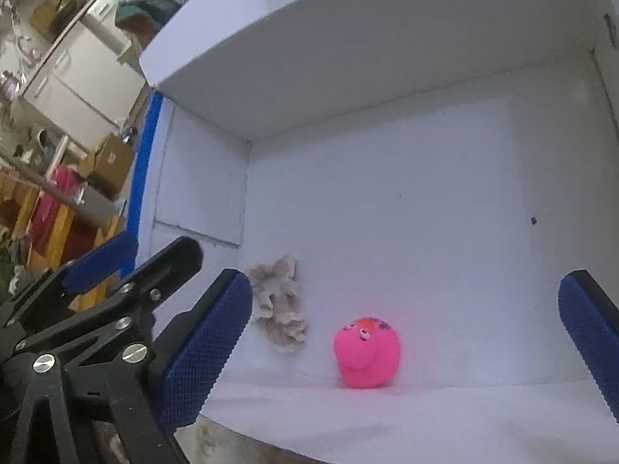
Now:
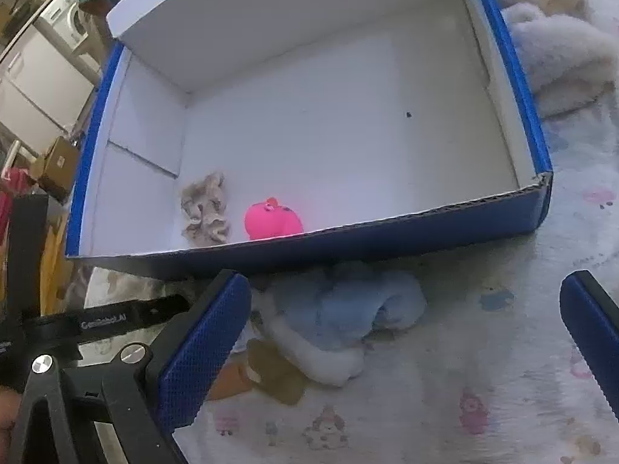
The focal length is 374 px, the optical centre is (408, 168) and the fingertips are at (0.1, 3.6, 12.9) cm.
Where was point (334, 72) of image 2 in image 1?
[435, 145]
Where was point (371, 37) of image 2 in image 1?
[482, 102]
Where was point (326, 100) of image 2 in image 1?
[426, 183]
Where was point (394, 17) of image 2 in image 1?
[509, 74]
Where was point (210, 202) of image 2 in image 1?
[283, 295]
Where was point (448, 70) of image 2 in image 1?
[582, 163]
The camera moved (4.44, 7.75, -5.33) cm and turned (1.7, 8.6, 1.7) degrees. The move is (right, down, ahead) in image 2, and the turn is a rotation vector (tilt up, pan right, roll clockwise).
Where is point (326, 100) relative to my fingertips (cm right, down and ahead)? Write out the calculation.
Same point in image 1: (426, 183)
Lens distortion: small
With the camera's turn undone = (426, 183) rotated by (-1.7, -8.6, -1.7) degrees = (370, 195)
Disparity in y = 195 - 100 = 95 px
Pixels from centre = 195 - 168 = 27 px
Depth = (focal length × move down - pixels from centre × move ahead) / disparity = (374 × 7.75 - 27 × (-5.33)) / 95 = (2898.5 - (-143.91)) / 95 = 3042.41 / 95 = 32.0 cm
Right of the camera ≈ -7.2 cm
Down from the camera ≈ -6.0 cm
Offset = (right, down, depth) - fingertips = (-7.2, -6.0, 32.0) - (0.1, 3.6, 12.9) = (-7.3, -9.6, 19.1) cm
Would the fingertips close on that exact spot? no
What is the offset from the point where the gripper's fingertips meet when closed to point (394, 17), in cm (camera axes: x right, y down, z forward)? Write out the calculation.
Same point in image 1: (509, 74)
Lens distortion: too large to triangulate
Estimated depth ≈ 32.3 cm
Right of the camera ≈ -1.3 cm
Down from the camera ≈ -13.9 cm
Offset = (right, down, depth) - fingertips = (-1.3, -13.9, 32.3) - (0.1, 3.6, 12.9) = (-1.4, -17.5, 19.4) cm
Would the fingertips close on that exact spot? no
